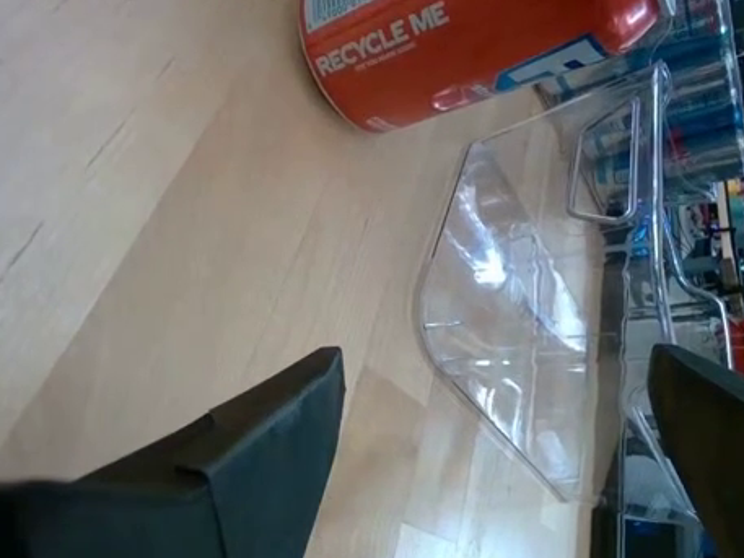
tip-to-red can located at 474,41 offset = 1 millimetre to the left, 68 millimetres up, 85 millimetres forward
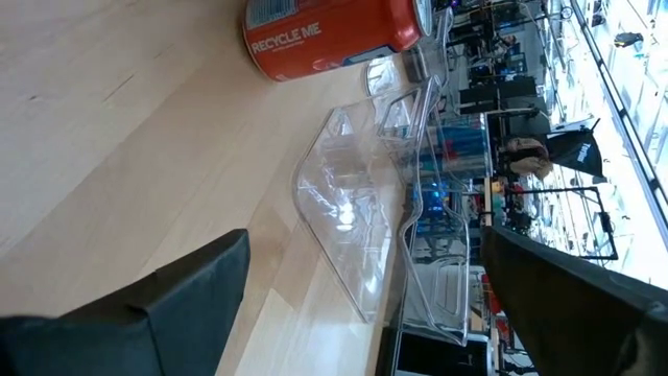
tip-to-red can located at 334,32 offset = 7 millimetres to the left, 73 millimetres up, 153 millimetres forward
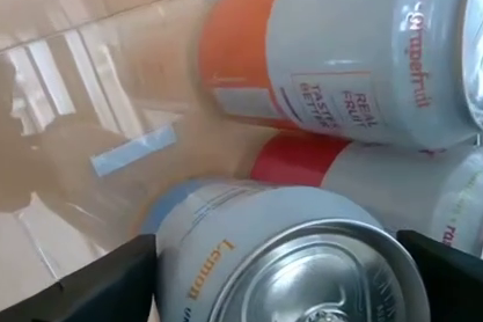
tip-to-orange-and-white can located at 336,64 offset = 21 millimetres to the right, 52 millimetres up, 33 millimetres forward
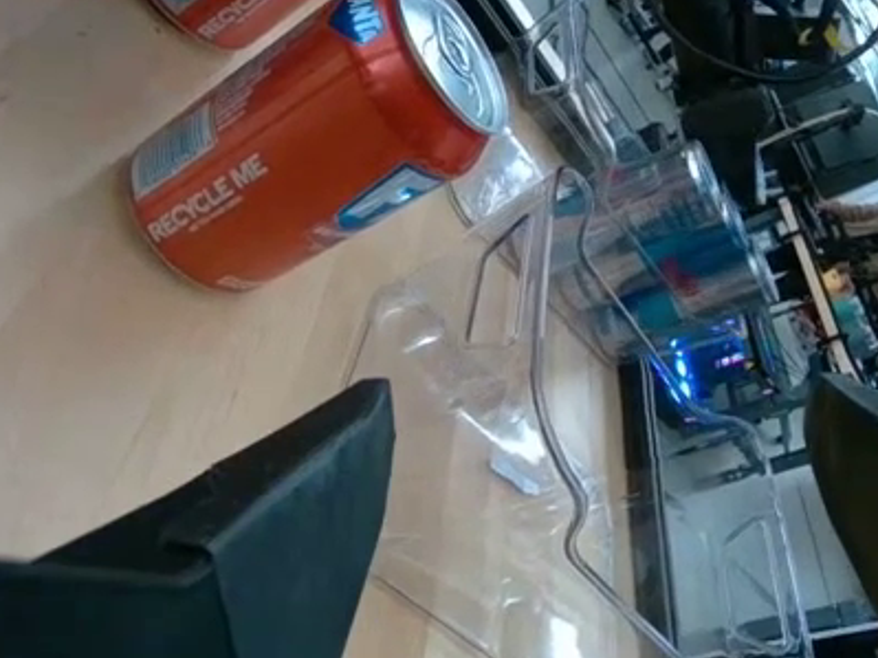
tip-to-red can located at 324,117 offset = 67 millimetres to the left, 31 millimetres up, 112 millimetres forward
